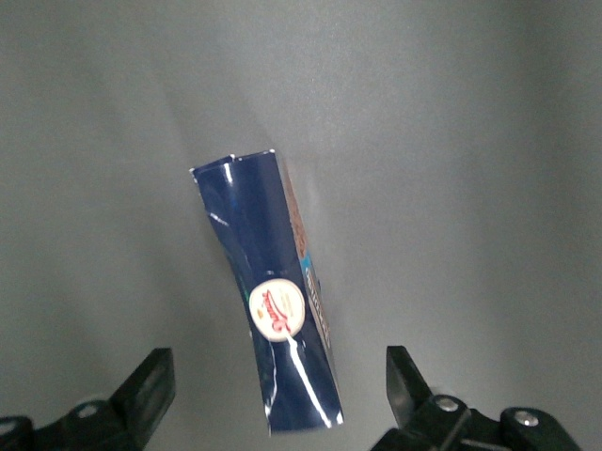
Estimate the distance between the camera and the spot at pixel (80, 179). 34.3 cm.
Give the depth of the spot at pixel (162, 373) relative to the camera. 13.7 cm.
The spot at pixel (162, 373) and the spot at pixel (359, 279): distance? 24.7 cm.
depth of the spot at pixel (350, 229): 35.0 cm.
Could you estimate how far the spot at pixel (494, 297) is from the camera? 35.4 cm.
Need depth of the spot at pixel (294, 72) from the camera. 31.9 cm.
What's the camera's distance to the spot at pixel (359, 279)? 36.0 cm.
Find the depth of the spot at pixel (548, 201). 33.3 cm.
